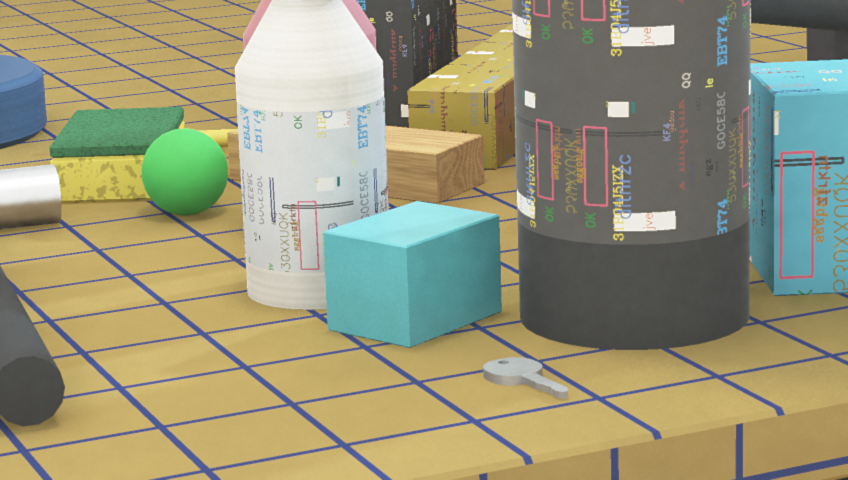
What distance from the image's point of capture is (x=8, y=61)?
1.268m

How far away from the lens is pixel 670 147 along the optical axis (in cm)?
82.4

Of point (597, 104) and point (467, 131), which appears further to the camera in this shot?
point (467, 131)

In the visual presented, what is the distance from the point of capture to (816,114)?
884mm

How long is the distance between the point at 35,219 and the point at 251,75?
0.195 meters

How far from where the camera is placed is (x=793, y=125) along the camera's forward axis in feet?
2.902

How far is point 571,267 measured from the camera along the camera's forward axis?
843mm

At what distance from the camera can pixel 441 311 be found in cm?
86.4

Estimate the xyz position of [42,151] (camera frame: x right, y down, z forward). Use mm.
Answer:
(-200, -46, 1205)

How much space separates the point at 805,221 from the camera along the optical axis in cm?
89.5

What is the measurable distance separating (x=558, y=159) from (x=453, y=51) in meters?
0.478

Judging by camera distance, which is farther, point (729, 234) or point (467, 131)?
point (467, 131)

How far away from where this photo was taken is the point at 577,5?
0.815 meters

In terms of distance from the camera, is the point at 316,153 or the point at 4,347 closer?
the point at 4,347

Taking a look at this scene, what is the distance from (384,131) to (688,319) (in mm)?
152

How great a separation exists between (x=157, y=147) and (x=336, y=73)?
0.184 m

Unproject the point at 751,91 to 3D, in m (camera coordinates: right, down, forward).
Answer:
(0.133, -0.060, 0.931)

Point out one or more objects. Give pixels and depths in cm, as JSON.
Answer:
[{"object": "ball", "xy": [184, 171], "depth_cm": 103.9}, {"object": "key", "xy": [522, 375], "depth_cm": 80.8}]
